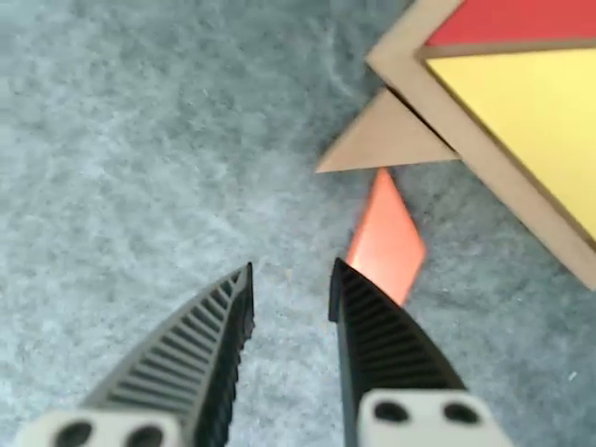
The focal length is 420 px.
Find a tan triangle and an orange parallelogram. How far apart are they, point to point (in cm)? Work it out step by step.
Tan triangle: at (386, 140), depth ≈ 13.0 cm
Orange parallelogram: at (386, 237), depth ≈ 14.3 cm
Difference in the image plane ≈ 3.1 cm
Depth difference = 14.3 - 13.0 = 1.3 cm
Total distance = √(difference in the image plane² + depth difference²) = √(3.1² + 1.3²) = 3.4 cm
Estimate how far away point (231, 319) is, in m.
0.102
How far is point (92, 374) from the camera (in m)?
0.171
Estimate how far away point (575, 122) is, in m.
0.123
